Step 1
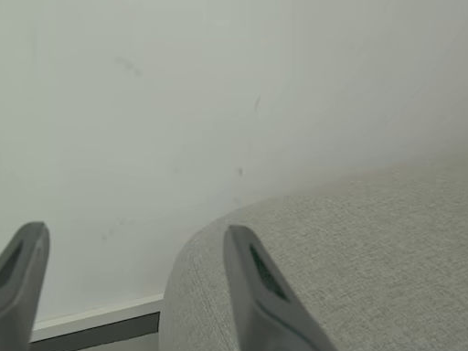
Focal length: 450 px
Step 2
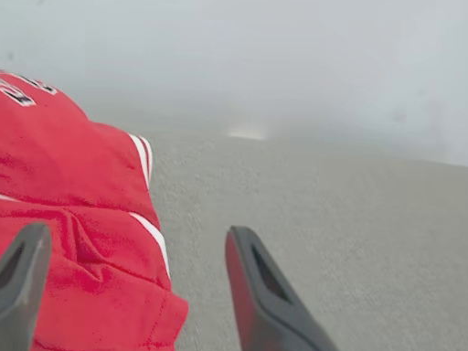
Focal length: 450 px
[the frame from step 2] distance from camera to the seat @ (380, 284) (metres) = 0.440
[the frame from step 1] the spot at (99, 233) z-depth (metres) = 0.608
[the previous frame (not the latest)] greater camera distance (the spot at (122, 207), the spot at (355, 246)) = spot at (122, 207)
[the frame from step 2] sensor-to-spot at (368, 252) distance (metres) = 0.465
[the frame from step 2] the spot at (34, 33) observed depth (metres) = 0.543
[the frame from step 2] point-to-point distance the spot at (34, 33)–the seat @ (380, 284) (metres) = 0.490
